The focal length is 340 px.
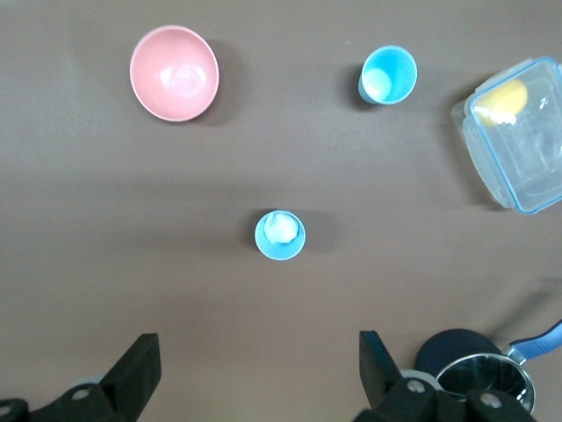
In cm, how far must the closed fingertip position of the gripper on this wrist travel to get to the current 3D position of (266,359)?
53.3

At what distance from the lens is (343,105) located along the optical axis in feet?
1.832

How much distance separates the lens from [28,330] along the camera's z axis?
0.652 metres

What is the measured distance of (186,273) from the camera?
0.621 m

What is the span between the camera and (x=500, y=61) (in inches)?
21.19

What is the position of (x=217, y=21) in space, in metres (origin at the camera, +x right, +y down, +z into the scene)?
(-0.105, -0.305, 0.540)

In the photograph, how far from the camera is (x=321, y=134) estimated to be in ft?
1.865

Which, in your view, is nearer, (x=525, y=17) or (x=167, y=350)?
(x=525, y=17)

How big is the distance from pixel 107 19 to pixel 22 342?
61.8cm

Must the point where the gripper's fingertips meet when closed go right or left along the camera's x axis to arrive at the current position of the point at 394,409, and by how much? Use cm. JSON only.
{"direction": "right", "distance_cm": 4.2}

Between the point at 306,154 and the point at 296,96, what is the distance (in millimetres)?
96

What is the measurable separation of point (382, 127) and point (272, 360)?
1.539 ft

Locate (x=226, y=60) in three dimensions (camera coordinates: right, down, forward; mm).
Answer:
(-91, -247, 551)

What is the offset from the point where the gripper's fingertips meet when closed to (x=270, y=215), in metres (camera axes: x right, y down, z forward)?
(-0.010, -0.054, 0.409)

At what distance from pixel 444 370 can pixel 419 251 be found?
19.5 centimetres

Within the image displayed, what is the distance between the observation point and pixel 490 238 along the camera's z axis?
0.591 meters

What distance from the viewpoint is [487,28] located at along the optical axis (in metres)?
0.530

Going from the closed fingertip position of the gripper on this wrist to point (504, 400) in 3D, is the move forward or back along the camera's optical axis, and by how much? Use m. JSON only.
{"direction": "back", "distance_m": 0.071}

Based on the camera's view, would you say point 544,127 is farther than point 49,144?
No

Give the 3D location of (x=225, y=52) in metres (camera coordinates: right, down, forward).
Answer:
(-0.094, -0.259, 0.548)

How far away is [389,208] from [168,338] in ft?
1.566

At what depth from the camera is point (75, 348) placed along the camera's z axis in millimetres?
657

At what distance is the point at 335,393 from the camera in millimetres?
657

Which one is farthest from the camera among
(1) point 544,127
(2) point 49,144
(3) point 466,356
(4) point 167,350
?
(4) point 167,350

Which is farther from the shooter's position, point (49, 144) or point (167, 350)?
point (167, 350)

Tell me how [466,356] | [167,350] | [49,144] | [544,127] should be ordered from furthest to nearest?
[167,350], [49,144], [466,356], [544,127]

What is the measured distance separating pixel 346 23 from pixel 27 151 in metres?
0.582
